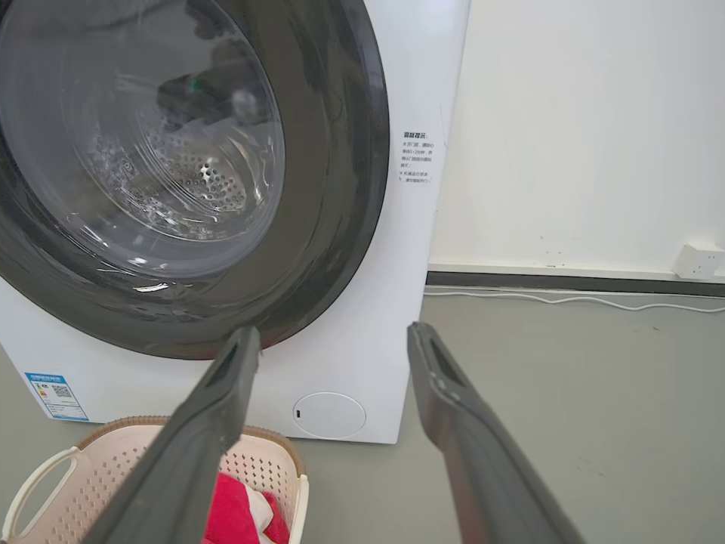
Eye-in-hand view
Query: how about the spot at x=596, y=75, is it farther than 600 millimetres from the camera
Write 1 for yes and 0 for no.
Result: 1
Query: how about the wall socket at pixel x=698, y=260, is it farther than 2000 millimetres from the camera
Write 1 for yes and 0 for no.
Result: 0
Query: how about the spot at x=576, y=167, is it farther than 2400 millimetres from the camera
Write 1 for yes and 0 for no.
Result: 0
Query: how about the spot at x=57, y=502, is it farther than 270 millimetres from the camera
Write 1 for yes and 0 for no.
Result: 1
Query: how about the spot at x=549, y=265, is it farther than 3000 millimetres from the camera
Write 1 for yes and 0 for no.
Result: 0
